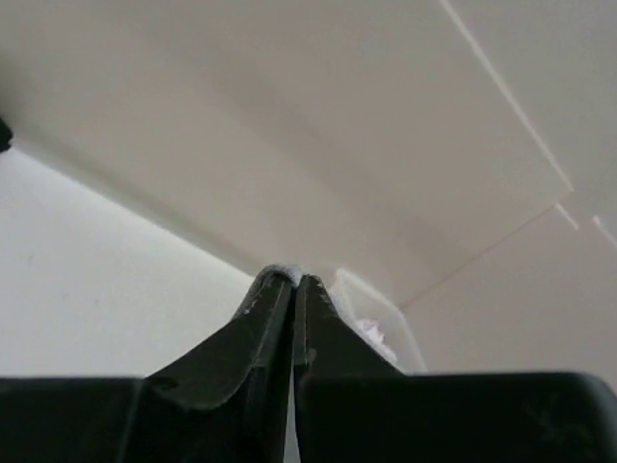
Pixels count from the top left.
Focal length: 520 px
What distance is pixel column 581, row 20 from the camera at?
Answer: Approximately 30.2 in
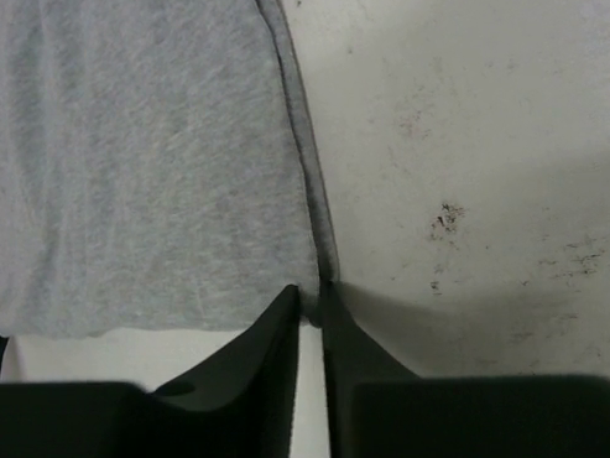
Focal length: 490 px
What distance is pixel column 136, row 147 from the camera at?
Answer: Approximately 8.2 in
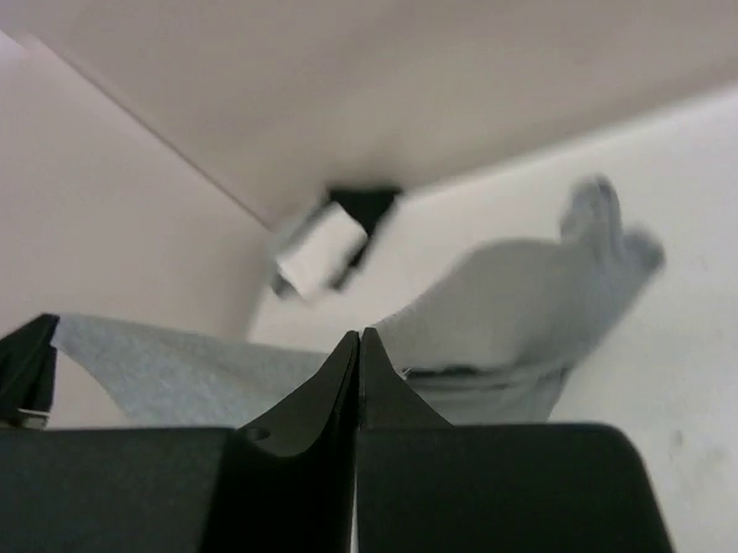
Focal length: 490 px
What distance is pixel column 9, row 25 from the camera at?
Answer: Approximately 30.2 in
